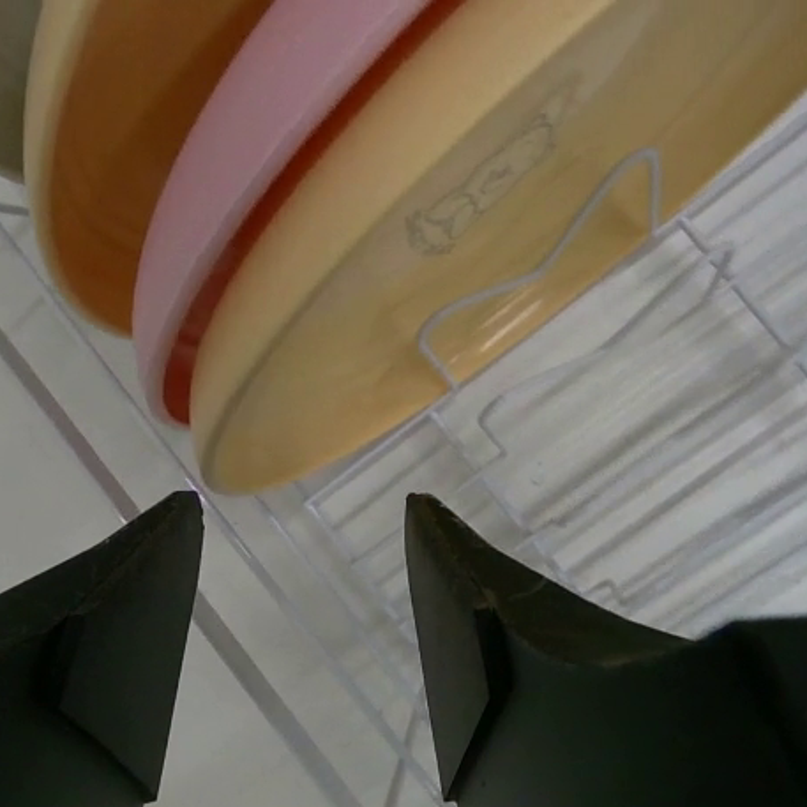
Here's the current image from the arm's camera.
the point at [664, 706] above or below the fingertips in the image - Below.
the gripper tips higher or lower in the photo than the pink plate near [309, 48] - Lower.
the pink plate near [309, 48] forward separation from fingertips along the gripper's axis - 8 mm.
